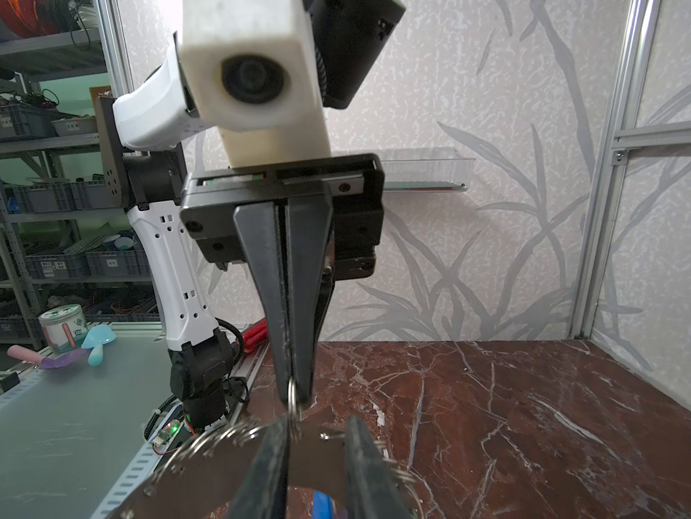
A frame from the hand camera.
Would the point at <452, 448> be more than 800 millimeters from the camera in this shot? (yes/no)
no
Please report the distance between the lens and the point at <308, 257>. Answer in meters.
0.122 meters
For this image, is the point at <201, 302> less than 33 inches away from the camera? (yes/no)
yes
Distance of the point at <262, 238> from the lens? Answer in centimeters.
12.4 centimeters
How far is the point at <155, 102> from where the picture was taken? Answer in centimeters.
26.2 centimeters
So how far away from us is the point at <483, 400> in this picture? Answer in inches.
20.6 inches
